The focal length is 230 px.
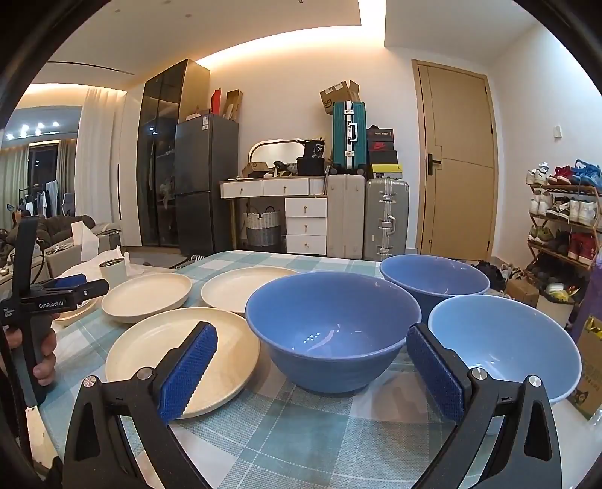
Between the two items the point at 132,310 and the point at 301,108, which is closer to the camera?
the point at 132,310

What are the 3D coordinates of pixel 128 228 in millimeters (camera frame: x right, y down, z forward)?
(-2878, -512, 2785)

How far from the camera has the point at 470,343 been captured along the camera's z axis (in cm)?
22.9

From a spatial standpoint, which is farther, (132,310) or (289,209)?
(289,209)

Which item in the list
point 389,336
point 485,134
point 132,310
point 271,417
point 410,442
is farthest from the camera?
point 485,134

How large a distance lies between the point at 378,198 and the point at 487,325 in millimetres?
1905

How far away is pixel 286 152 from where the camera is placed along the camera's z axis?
2.38m

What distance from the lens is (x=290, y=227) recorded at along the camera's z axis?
7.439 feet

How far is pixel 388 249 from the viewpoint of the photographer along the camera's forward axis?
2084 mm

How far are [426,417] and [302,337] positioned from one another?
0.614ft

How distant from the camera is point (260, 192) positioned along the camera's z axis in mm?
2188

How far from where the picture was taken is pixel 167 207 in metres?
2.66

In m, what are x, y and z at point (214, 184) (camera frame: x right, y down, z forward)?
(-1.081, -0.848, 2.320)

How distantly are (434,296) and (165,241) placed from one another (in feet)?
11.22

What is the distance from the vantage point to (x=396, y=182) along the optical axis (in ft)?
6.22

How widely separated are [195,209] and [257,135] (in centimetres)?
114.7

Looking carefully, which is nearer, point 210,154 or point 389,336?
point 389,336

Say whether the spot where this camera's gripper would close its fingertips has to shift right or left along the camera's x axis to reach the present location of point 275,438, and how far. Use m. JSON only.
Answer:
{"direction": "left", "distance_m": 0.035}

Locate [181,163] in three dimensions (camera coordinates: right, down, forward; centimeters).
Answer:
(-152.8, -114.5, 222.9)

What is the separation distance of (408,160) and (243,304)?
8.101 ft

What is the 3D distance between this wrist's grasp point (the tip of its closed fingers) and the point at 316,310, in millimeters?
194

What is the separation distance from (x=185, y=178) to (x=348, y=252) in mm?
2023

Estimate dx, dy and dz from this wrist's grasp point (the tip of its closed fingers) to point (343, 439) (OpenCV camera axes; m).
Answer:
(0.029, 0.132, 0.039)

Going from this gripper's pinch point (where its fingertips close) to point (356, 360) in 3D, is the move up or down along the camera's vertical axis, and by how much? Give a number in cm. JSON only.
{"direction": "down", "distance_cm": 4.1}

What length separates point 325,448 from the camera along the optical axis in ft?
0.52

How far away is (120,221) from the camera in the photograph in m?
2.77

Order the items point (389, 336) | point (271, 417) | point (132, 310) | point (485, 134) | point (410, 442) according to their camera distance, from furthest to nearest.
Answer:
point (485, 134) > point (132, 310) > point (389, 336) > point (271, 417) > point (410, 442)
